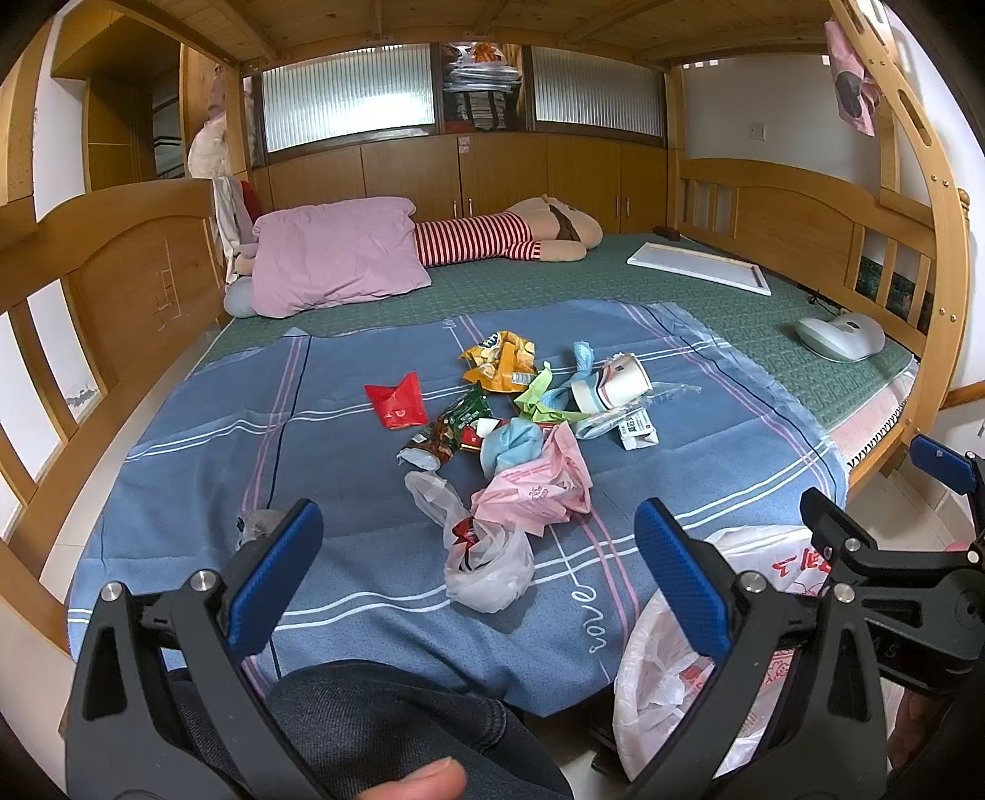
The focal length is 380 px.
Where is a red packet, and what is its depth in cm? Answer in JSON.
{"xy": [398, 404], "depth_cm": 47.3}
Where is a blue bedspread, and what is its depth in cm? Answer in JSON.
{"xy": [271, 426], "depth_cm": 48.9}
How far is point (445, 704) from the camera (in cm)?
15.5
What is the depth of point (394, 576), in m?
0.297
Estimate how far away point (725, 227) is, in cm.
126.8
